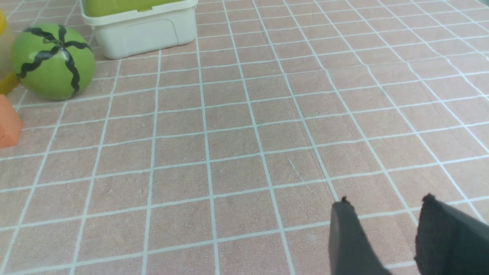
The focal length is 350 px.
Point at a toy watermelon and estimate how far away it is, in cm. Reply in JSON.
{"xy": [54, 61], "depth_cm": 33.3}
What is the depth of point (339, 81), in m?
0.381
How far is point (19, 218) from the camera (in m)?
0.282
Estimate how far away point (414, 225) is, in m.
0.243
